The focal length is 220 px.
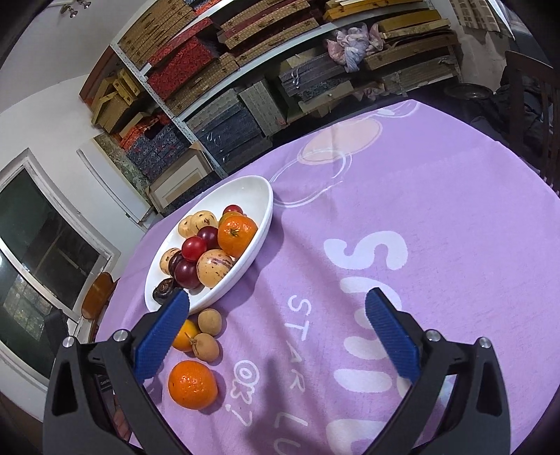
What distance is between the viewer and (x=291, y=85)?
104.7cm

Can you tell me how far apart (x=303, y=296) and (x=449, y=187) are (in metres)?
0.178

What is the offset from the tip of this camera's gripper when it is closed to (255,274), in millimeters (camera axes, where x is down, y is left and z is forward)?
(11, 24, 100)

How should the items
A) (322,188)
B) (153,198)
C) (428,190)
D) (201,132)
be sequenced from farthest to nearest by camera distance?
(153,198), (201,132), (322,188), (428,190)

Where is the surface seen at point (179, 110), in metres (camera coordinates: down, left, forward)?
(-0.782, 0.638, 1.145)

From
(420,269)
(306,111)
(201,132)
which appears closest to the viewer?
(420,269)

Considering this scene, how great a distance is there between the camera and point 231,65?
3.131ft

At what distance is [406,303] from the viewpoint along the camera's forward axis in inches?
4.94

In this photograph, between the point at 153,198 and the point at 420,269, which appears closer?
the point at 420,269

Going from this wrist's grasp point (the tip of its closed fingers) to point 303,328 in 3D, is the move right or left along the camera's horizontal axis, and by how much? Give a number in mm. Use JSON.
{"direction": "right", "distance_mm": 20}

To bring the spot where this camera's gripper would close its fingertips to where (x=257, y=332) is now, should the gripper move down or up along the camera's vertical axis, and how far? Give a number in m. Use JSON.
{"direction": "down", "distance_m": 0.055}

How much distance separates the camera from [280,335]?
16.2 cm

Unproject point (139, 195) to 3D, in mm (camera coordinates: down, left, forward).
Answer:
(-290, 1132, 1502)

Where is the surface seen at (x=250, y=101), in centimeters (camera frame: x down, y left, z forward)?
(-79.4, 16.0, 115.1)

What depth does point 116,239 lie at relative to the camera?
4.112 ft

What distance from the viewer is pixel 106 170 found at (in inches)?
48.88

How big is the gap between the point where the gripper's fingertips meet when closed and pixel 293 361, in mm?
65

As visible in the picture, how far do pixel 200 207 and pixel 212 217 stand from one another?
0.081 meters

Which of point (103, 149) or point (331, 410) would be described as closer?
point (331, 410)

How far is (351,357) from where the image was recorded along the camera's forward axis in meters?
0.120

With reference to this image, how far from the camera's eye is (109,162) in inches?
50.00

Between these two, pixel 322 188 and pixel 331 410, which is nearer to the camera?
pixel 331 410

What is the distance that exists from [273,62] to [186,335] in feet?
4.674

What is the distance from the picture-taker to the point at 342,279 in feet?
0.525

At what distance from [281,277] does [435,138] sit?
0.266m

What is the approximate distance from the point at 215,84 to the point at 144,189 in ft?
3.463

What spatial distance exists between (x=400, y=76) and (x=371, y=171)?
112.4 cm
